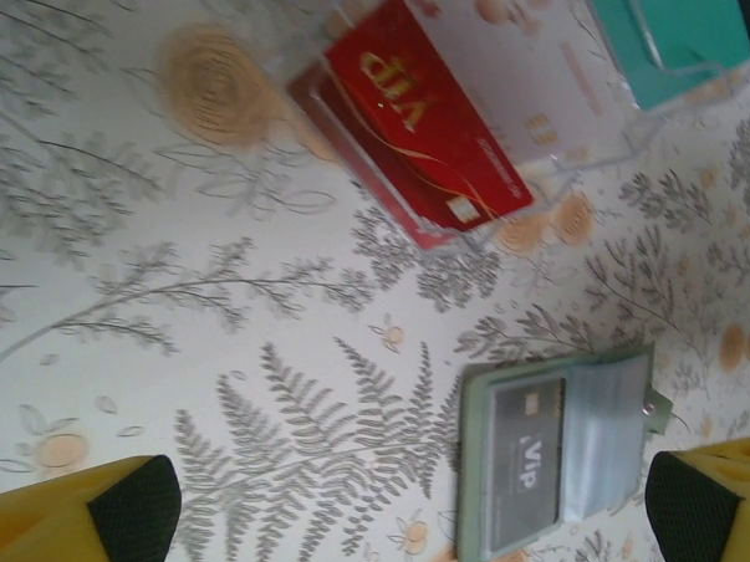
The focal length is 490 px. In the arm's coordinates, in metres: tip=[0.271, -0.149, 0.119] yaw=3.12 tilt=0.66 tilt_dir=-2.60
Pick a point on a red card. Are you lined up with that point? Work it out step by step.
Red card: at (417, 118)
Where the gripper would land if lowered straight down: (254, 365)
Error right in the picture ≈ 0.050 m
Error up in the picture ≈ 0.088 m
Picture right, in the arm's axes = (cos(yaw), sin(yaw)) = (cos(3.12), sin(3.12)) = (-1.000, 0.022)
Picture up, in the arm's axes = (-sin(yaw), cos(yaw)) = (-0.022, -1.000)
Move = error right * picture right + error up * picture up = 0.050 * (-1.000, 0.022) + 0.088 * (-0.022, -1.000) = (-0.052, -0.087) m
Goal = tip + move = (0.271, -0.149) + (-0.052, -0.087) = (0.219, -0.236) m
Distance to move = sqrt((-0.052)^2 + (-0.087)^2) = 0.101 m
Lined up (within 0.02 m)? 0.101 >= 0.02, so no
